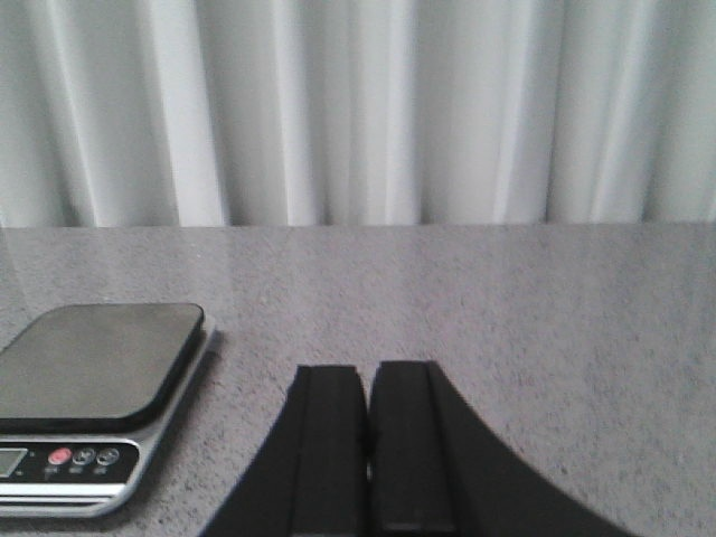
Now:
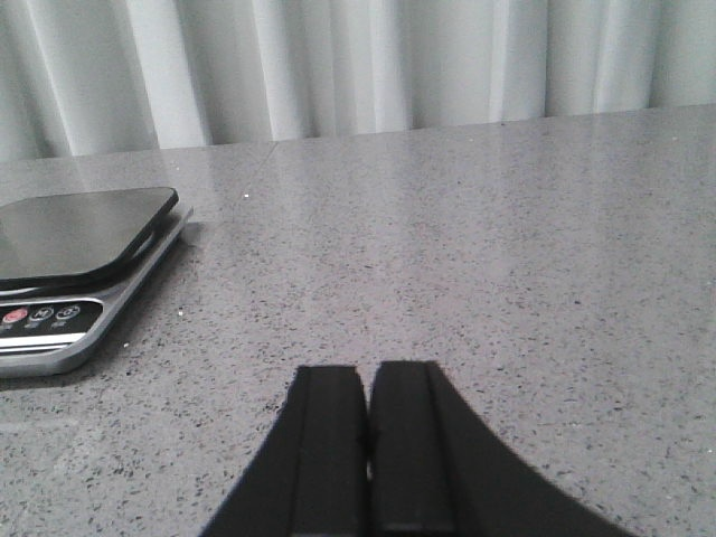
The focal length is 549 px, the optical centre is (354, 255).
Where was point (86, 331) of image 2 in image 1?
[125, 482]
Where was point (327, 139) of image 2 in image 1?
[339, 228]
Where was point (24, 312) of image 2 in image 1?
[67, 453]
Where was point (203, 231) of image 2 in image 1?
[223, 342]
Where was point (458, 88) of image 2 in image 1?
[465, 187]
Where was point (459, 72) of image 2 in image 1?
[466, 173]
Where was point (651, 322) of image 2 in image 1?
[628, 503]
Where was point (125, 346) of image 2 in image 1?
[157, 486]
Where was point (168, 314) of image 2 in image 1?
[194, 450]
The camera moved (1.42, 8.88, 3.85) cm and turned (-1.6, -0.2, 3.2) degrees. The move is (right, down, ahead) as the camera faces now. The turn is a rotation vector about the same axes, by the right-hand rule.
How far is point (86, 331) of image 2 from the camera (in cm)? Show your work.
Match in image 1: (125, 482)
Lens distortion: small
With the camera's turn undone = (125, 482) rotated by (1.6, 0.2, -3.2) degrees = (142, 476)
Shift in y = 476 - 331 = 145 px
Pixels from centre = 476 - 255 = 221 px
Depth = (focal length · move down - pixels from centre · move ahead) / shift = (549 · 8.88 - 221 · 3.85) / 145 = (4875.12 - 850.85) / 145 = 4024.27 / 145 = 27.8 cm
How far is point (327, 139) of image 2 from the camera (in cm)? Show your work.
Match in image 1: (339, 228)
Lens distortion: small
With the camera's turn undone = (339, 228) rotated by (1.6, 0.2, -3.2) degrees = (339, 213)
Shift in y = 213 - 139 = 74 px
Pixels from centre = 213 - 255 = -42 px
Depth = (focal length · move down - pixels from centre · move ahead) / shift = (549 · 8.88 - (-42) · 3.85) / 74 = (4875.12 - (-161.7)) / 74 = 5036.82 / 74 = 68.1 cm
